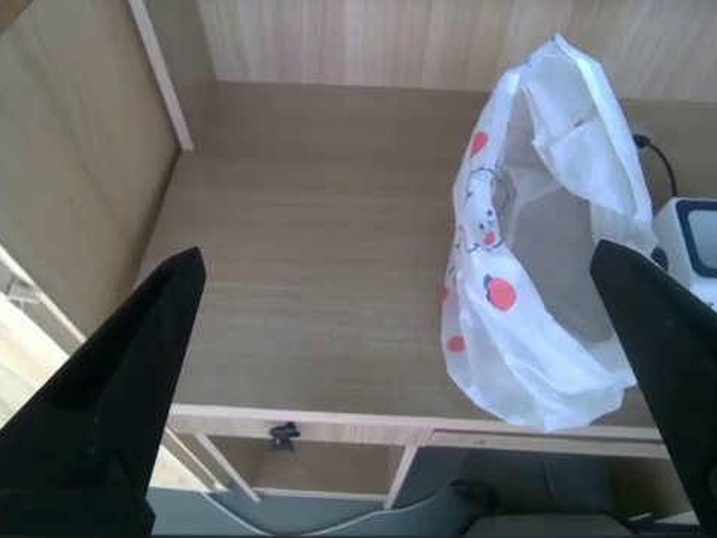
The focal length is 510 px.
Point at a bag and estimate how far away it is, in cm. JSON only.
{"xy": [541, 260], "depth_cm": 54.6}
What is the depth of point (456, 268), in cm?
48.5
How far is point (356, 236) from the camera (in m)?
0.568
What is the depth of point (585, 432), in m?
0.461
